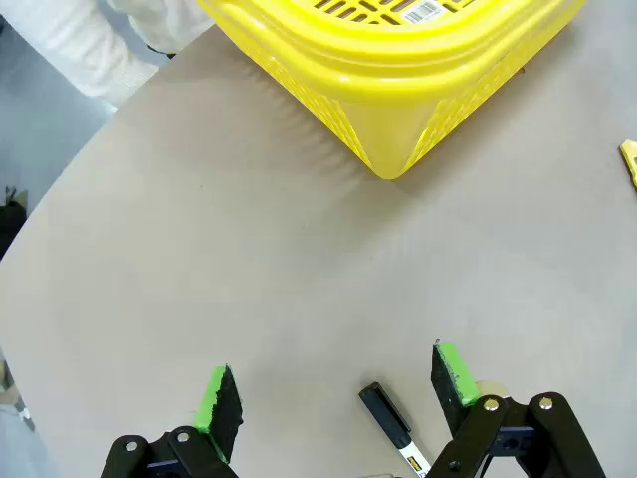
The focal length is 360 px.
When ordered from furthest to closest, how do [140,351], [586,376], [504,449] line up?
[140,351] → [586,376] → [504,449]

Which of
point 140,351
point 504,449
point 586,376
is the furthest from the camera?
point 140,351

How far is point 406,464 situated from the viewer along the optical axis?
218mm

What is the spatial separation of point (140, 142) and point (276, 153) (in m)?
0.133

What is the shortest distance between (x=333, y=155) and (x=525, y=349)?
0.198 meters

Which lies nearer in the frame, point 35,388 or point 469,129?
point 469,129

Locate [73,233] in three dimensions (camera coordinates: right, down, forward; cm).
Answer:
(-23.6, -0.8, 29.3)

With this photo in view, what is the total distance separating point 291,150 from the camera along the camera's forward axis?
0.869 ft

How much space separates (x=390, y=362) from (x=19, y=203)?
81.48 inches

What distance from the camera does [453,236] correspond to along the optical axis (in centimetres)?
23.7

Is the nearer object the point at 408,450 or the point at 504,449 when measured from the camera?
the point at 504,449

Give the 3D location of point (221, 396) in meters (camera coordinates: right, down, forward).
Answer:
(-0.033, 0.053, 0.113)

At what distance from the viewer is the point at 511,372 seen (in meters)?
0.216

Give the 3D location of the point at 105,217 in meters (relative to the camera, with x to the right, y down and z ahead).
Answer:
(-0.192, -0.022, 0.287)

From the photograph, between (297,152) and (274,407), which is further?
(297,152)

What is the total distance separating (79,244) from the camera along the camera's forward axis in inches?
11.39

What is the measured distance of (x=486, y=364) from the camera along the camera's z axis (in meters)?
0.220

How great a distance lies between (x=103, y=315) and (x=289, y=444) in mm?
192

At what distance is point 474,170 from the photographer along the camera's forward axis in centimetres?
24.1

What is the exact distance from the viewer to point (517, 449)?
8.3 centimetres

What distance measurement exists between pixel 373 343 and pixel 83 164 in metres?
0.316

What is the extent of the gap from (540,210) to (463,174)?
0.066 m

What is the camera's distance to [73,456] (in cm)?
26.2
